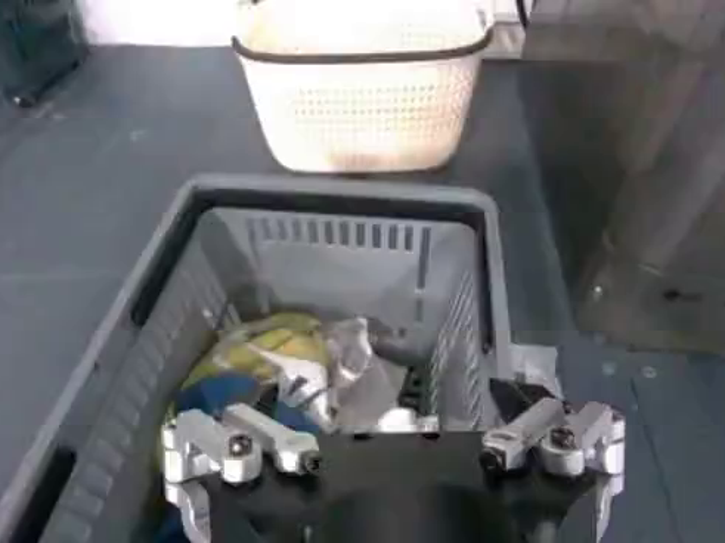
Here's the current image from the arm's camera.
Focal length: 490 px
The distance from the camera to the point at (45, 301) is 72 cm.
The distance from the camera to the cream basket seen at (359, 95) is 78 cm.
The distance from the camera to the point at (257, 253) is 54 cm.
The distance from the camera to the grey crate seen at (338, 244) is 51 cm.
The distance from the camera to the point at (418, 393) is 56 cm.
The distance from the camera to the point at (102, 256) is 79 cm.
